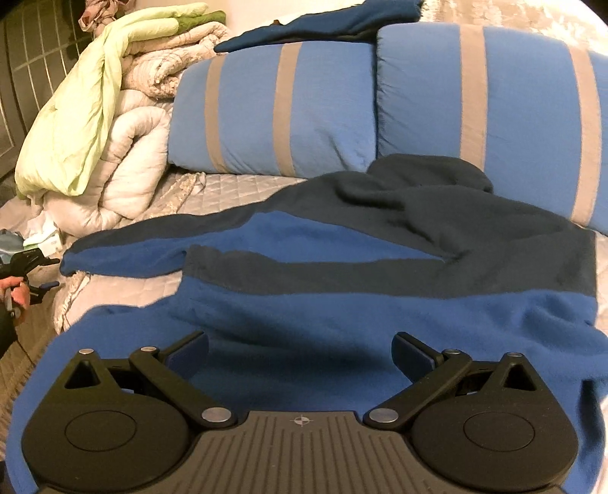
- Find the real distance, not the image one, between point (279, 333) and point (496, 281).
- Point (496, 281) lies at a distance from point (279, 333) of about 22.6 centimetres.
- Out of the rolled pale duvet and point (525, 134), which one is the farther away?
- Ranking the rolled pale duvet and point (525, 134) by depth, the farther comes out as the rolled pale duvet.
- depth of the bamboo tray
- This photo doesn't show any bamboo tray.
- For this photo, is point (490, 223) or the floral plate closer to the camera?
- I'd need a view that shows the floral plate, and this one doesn't.
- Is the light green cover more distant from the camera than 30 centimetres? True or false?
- true
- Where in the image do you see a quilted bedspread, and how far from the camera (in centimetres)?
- (227, 198), 60.7 centimetres
